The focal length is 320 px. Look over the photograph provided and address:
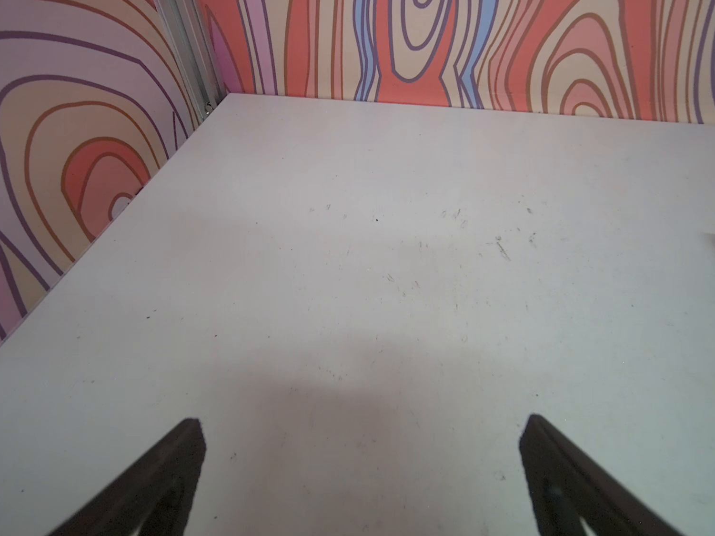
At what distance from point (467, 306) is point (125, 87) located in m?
0.38

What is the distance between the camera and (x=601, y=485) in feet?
0.23

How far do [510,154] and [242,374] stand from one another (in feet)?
0.98

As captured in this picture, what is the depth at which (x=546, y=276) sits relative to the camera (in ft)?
0.72

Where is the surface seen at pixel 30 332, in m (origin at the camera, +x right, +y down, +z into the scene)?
(-0.203, 0.037, 0.199)

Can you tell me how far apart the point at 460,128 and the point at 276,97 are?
227 millimetres

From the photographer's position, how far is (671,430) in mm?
161

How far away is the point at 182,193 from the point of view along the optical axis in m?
0.28

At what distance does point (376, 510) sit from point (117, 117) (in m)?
0.38

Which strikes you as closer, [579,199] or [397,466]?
[397,466]

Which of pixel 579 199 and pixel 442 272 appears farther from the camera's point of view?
pixel 579 199

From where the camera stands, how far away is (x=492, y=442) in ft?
0.52

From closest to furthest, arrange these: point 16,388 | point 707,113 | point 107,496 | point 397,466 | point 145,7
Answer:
point 107,496
point 397,466
point 16,388
point 145,7
point 707,113

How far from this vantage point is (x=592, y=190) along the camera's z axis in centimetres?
27.5

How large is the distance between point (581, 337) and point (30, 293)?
0.40 meters

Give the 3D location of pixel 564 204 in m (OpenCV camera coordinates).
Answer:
(0.172, -0.049, 0.264)

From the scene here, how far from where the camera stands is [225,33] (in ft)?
1.30

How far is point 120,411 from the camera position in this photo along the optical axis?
6.73 inches

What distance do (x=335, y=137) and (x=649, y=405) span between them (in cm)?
31.1

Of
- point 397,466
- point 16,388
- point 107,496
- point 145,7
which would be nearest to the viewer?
point 107,496

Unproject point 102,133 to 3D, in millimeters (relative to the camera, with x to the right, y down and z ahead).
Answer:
(-240, -119, 296)

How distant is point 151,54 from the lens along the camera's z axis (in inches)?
13.33

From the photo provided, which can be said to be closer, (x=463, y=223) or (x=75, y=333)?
(x=75, y=333)
